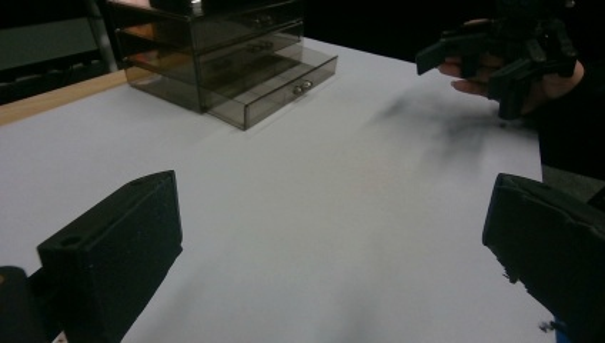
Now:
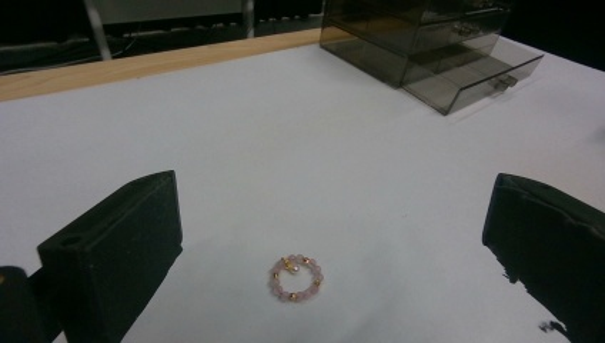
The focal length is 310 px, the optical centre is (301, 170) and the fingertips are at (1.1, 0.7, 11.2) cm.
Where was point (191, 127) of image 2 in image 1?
out of view
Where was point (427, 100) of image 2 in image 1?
[229, 120]
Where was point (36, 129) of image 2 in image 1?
out of view
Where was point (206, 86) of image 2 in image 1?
out of view
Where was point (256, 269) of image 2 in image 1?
out of view
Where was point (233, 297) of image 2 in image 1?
out of view
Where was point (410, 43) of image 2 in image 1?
[194, 73]
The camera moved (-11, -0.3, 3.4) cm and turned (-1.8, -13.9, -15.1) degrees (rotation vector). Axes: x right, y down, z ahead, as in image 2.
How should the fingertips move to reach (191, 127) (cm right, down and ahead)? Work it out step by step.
In image 1: out of view, so can't triangulate
Depth by eye ≈ 24.5 cm
Right of the camera = (x - centre x) · depth / focal length = (191 - 301) · 24.5 / 310 = -8.7 cm
Down from the camera = (y - centre y) · depth / focal length = (127 - 170) · 24.5 / 310 = -3.4 cm
Offset = (right, down, depth) - fingertips = (-8.7, -3.4, 24.5) - (1.1, 0.7, 11.2) = (-9.8, -4.1, 13.3) cm
Would the fingertips close on that exact spot? no
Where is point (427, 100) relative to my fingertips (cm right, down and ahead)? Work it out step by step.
In image 1: (229, 120)
Lens distortion: small
Without the rotation = (229, 120) rotated by (1.8, 13.9, 15.1) degrees = (321, 104)
Shift in x = 321 - 427 = -106 px
Pixels from centre = 321 - 301 = 20 px
Depth = (focal length · move right - pixels from centre · move ahead) / shift = (310 · (-11) - 20 · 3.4) / (-106) = (-3410 - 68) / (-106) = -3478 / (-106) = 32.8 cm
Right of the camera ≈ 13.5 cm
Down from the camera ≈ -7.5 cm
Offset = (right, down, depth) - fingertips = (13.5, -7.5, 32.8) - (1.1, 0.7, 11.2) = (12.4, -8.2, 21.6) cm
Would the fingertips close on that exact spot? no
